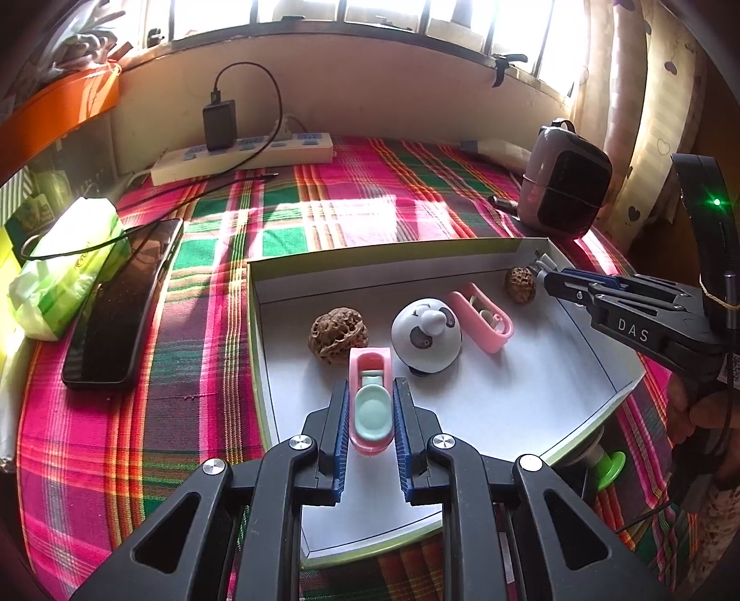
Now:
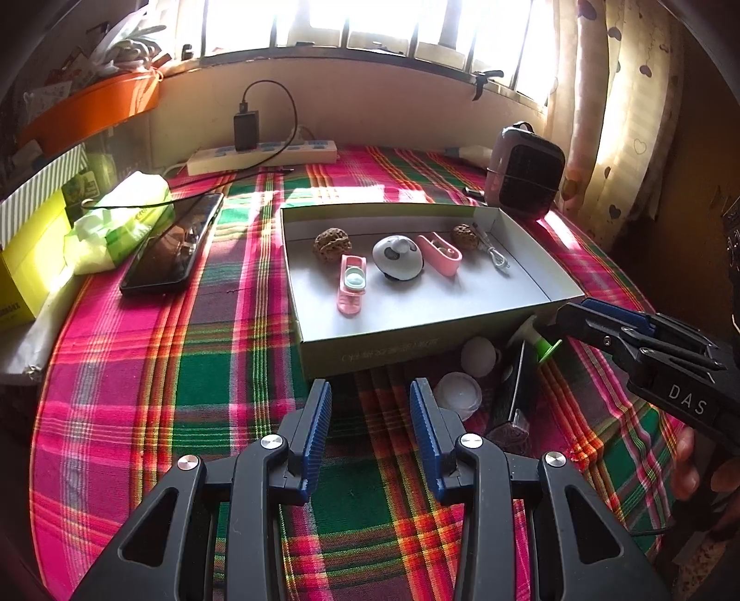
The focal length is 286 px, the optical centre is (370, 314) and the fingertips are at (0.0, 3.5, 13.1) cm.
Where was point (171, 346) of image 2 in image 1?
[129, 482]
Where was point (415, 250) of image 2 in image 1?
[452, 325]
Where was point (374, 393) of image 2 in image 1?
[400, 561]
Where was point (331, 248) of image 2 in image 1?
[338, 351]
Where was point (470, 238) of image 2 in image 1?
[521, 291]
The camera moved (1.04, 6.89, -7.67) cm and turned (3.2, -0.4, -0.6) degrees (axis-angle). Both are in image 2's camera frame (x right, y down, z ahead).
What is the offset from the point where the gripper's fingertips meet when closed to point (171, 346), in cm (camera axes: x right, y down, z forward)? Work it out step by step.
In image 1: (129, 482)
Lens distortion: too large to triangulate
Depth ≈ 16.1 cm
Right of the camera ≈ -13.6 cm
Down from the camera ≈ 2.2 cm
Offset = (right, down, depth) - fingertips = (-13.6, 2.2, 16.1) - (0.0, 3.5, 13.1) = (-13.6, -1.3, 3.0) cm
If I closed now, would that point be between the fingertips? no
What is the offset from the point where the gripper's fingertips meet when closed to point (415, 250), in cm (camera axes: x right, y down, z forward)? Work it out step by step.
In image 1: (452, 325)
Lens distortion: small
With the camera's turn undone = (452, 325) rotated by (-3.2, 0.4, 0.6) degrees = (454, 342)
Shift in y = 342 - 250 = 92 px
Pixels from centre = 342 - 314 = 28 px
Depth = (focal length * move down - pixels from centre * move ahead) / shift = (286 * 6.89 - 28 * (-7.67)) / 92 = (1970.54 - (-214.76)) / 92 = 2185.3 / 92 = 23.8 cm
Right of the camera ≈ 3.8 cm
Down from the camera ≈ -5.5 cm
Offset = (right, down, depth) - fingertips = (3.8, -5.5, 23.8) - (0.0, 3.5, 13.1) = (3.8, -9.0, 10.7) cm
If I closed now, would that point be between the fingertips? no
